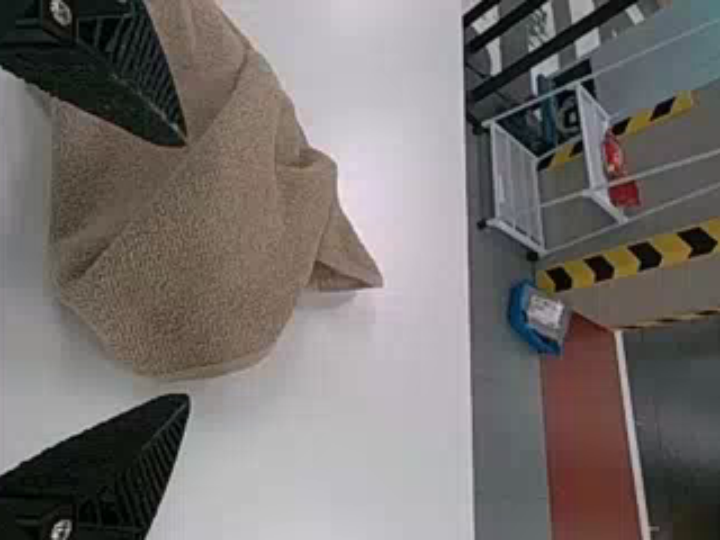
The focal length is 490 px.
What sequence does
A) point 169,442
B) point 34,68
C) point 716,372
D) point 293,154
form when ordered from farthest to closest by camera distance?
point 716,372 → point 293,154 → point 169,442 → point 34,68

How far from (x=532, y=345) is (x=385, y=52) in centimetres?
180.9

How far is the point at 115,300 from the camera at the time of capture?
248 millimetres

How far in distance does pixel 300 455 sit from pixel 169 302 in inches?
5.67

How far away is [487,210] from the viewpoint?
2148mm

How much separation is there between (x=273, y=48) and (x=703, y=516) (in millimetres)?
3720

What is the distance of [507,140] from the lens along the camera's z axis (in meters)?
2.31

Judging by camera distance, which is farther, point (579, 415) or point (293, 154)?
point (579, 415)

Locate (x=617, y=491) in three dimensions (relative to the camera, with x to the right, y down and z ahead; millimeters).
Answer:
(1233, 1062, 2268)

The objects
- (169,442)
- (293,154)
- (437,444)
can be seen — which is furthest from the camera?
(437,444)

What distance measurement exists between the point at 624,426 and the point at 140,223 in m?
2.83

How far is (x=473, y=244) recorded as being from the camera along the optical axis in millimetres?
2016

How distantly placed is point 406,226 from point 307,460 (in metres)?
0.23

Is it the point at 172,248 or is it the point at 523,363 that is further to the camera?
the point at 523,363

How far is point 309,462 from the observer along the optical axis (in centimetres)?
33.5

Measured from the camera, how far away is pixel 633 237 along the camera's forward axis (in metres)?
1.98

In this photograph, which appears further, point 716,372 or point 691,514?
point 716,372

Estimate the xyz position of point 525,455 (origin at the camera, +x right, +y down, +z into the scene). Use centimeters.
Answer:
(64.1, 71.9, 185.7)

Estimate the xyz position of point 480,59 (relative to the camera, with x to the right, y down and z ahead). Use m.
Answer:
(0.617, -1.076, 2.458)

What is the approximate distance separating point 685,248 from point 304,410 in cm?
195.9

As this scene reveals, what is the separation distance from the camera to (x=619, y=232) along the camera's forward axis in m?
2.02

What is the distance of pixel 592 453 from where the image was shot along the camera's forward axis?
2205 mm

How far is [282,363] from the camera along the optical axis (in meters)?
0.34
